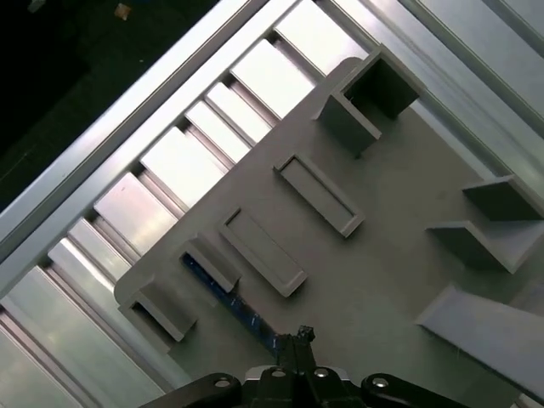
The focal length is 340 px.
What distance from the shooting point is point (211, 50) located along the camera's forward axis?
20.9cm

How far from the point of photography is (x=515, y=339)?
135 mm

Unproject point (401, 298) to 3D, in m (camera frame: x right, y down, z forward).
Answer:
(0.077, 0.053, 0.199)

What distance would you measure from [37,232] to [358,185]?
195mm

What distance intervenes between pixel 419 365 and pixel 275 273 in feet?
0.338

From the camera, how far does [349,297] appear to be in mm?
198

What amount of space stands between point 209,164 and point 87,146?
75 millimetres

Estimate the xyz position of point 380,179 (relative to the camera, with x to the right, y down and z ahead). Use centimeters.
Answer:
(6.5, -1.7, 20.1)

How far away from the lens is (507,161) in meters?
0.210

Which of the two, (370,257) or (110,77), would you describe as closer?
(370,257)

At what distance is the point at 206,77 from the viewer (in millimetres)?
208

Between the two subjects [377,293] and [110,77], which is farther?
[110,77]

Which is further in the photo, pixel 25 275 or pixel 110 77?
pixel 110 77

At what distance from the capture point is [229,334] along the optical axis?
195mm

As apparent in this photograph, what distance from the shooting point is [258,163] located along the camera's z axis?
200 millimetres

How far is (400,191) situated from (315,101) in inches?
2.93

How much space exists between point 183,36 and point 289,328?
18.8 centimetres

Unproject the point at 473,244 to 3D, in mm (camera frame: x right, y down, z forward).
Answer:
(103, 18, 169)

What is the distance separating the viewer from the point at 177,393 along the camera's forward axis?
0.323 feet

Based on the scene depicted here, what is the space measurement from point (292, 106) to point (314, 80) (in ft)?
0.072

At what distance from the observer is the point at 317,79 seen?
8.29 inches
